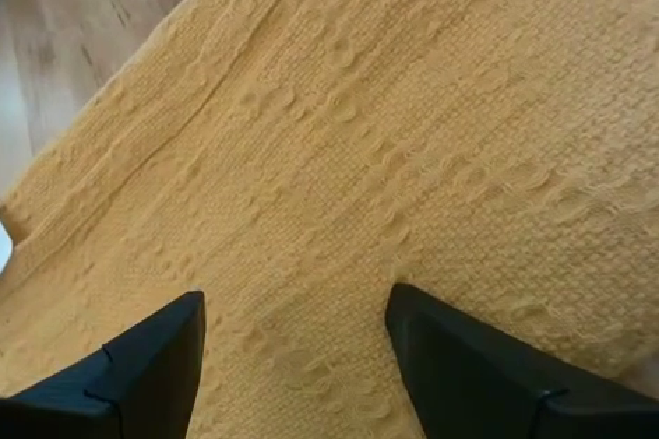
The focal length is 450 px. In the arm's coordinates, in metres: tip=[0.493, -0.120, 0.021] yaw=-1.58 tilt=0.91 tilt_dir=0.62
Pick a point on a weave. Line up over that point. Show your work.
Weave: pixel (372, 158)
Where the gripper would land: (341, 319)
Offset right in the picture ≈ 0.015 m
Offset up in the picture ≈ 0.043 m
Picture right, in the arm's axes = (cos(yaw), sin(yaw)) = (cos(-1.58), sin(-1.58)) = (-0.009, -1.000)
Picture up, in the arm's axes = (-sin(yaw), cos(yaw)) = (1.000, -0.009)
Move = offset right × picture right + offset up × picture up = 0.015 × (-0.009, -1.000) + 0.043 × (1.000, -0.009) = (0.043, -0.015) m
Target = tip + move = (0.493, -0.120) + (0.043, -0.015) = (0.536, -0.135) m
Distance to move = √(0.043² + (-0.015)²) = 0.046 m
Lined up before the move (within 0.02 m)? 0.046 ≥ 0.02, so no
